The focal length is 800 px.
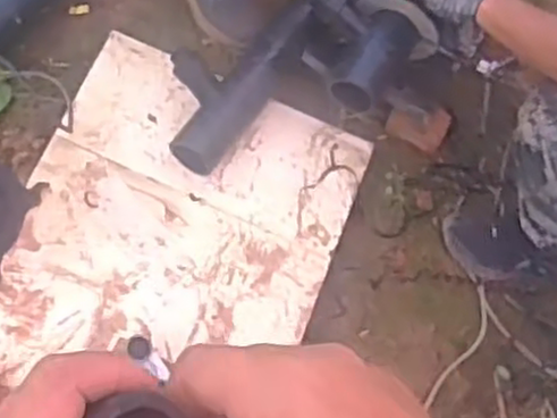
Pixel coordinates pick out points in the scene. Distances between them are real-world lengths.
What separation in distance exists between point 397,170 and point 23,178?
70.0 centimetres

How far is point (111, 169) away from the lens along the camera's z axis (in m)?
1.41

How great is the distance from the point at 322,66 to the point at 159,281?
0.51 metres

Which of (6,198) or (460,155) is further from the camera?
(460,155)

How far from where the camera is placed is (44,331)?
1.29 meters

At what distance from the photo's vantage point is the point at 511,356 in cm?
149.0

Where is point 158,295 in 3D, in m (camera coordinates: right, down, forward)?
(-0.207, 0.148, 1.366)

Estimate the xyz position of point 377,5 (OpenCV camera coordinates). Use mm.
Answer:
(161, -337, 1332)

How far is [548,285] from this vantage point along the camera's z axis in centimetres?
157.5

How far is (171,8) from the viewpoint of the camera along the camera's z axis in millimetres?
1609

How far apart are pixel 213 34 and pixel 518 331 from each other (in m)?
0.80

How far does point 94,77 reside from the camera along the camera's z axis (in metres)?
1.45

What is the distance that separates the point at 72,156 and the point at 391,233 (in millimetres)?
597

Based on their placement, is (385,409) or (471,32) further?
(471,32)

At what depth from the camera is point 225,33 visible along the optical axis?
1.57 meters

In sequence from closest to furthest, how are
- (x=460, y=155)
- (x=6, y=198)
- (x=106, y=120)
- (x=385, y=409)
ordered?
(x=385, y=409) → (x=6, y=198) → (x=106, y=120) → (x=460, y=155)

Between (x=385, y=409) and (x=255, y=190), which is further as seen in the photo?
(x=255, y=190)

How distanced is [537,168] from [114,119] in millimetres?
718

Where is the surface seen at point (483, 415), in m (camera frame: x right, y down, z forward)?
(0.362, 0.365, 1.469)

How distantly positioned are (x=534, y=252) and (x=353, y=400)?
50.53 inches

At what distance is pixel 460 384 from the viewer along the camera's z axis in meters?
1.47

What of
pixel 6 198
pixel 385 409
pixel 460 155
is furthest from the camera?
pixel 460 155

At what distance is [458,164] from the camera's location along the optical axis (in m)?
1.59
